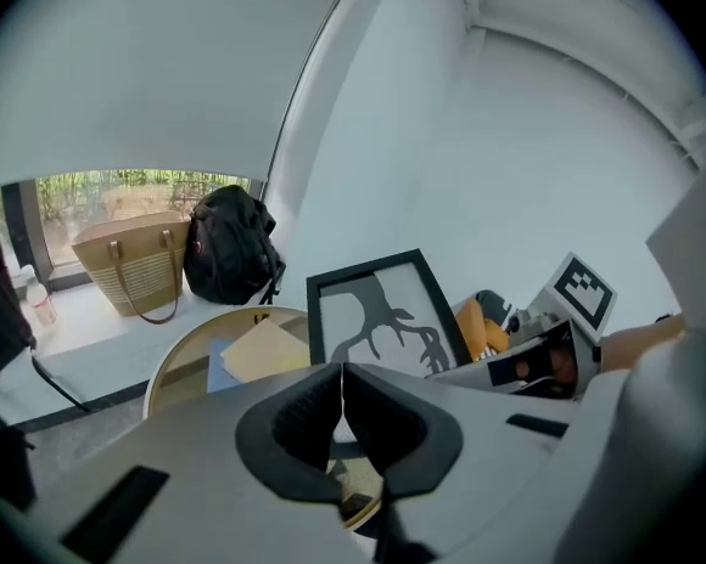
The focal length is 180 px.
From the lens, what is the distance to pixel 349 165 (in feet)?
2.331

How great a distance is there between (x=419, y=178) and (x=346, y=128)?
39.23 inches

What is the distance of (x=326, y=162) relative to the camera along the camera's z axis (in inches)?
23.81

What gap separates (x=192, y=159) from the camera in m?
0.407

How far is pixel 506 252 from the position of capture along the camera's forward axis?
3.885ft

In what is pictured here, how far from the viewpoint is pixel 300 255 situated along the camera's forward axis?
0.802 meters

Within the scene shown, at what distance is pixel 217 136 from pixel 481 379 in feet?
2.759

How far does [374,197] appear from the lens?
102.1cm

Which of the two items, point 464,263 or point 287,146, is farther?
point 464,263

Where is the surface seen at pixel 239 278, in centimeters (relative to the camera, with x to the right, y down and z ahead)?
(-33.6, -0.7, 48.9)

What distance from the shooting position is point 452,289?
1463 mm

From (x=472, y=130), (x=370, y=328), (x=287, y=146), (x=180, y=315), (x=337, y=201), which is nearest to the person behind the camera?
(x=370, y=328)

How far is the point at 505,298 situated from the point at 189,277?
1.936 metres

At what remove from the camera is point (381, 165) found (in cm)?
88.8

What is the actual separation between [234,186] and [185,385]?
573 millimetres

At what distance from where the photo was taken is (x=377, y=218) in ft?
3.966

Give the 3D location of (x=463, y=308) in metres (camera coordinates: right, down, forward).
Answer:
(0.877, 0.212, 1.357)

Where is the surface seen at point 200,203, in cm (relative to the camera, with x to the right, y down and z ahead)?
(-49.5, -25.4, 45.8)

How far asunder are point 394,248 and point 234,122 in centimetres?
143.1

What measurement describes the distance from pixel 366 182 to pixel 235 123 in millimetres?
649

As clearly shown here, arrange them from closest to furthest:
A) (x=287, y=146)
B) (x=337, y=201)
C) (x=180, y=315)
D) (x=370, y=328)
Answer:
1. (x=370, y=328)
2. (x=180, y=315)
3. (x=287, y=146)
4. (x=337, y=201)

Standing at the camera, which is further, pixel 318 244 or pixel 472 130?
pixel 472 130

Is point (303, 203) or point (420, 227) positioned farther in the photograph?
point (420, 227)
